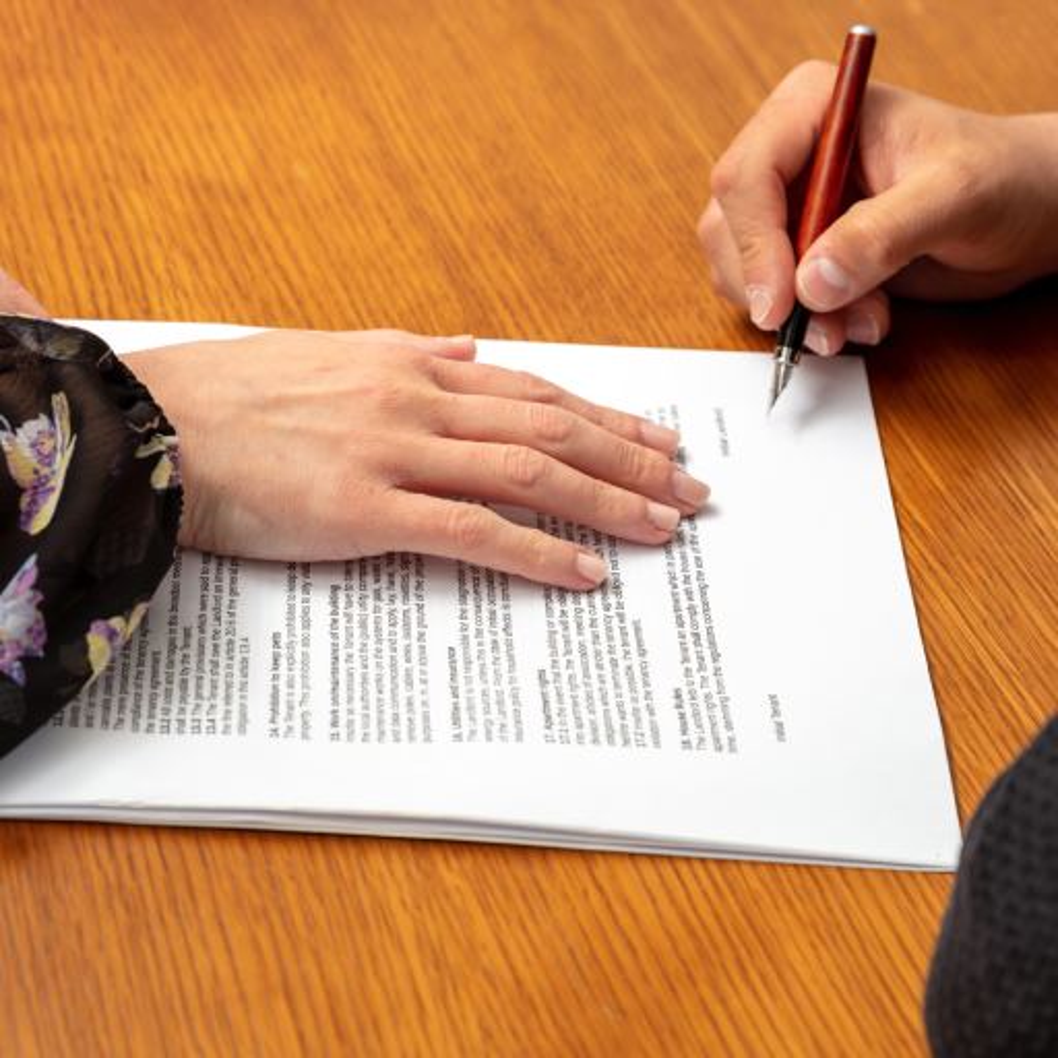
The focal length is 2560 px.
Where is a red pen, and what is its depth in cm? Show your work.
Pixel: (827, 182)
Endpoints: (769, 410), (864, 25)
Span in the image = sqrt((864 - 769)^2 + (410 - 25)^2) = 397 px
Actual span ≈ 12.0 cm
Distance = focal length * actual span / span in the image = 2560 * 12.0 / 397 = 77.4 cm
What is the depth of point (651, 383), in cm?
75.9
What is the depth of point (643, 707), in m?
0.660
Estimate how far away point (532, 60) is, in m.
0.863
